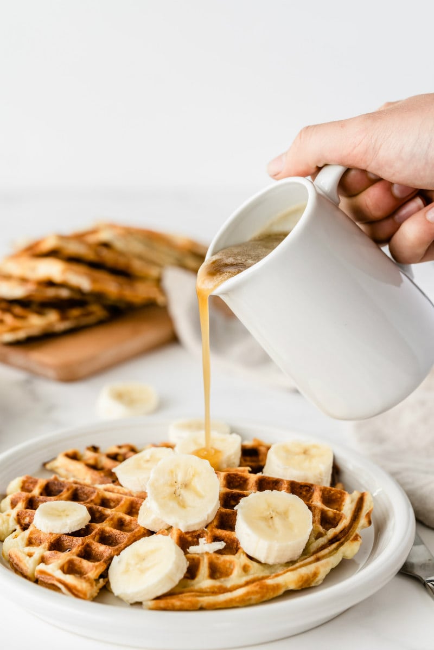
At what distance from the camera does the banana slice at x=183, y=492 appear?
17.7 inches
How wide is the banana slice at x=183, y=492, so I know how far to open the claw?
1.3 inches
Work out how far the pitcher handle at x=330, y=193 is from the camera's viewpoint.
18.3 inches
Check the length of the pitcher handle at x=330, y=193.
2.6 inches
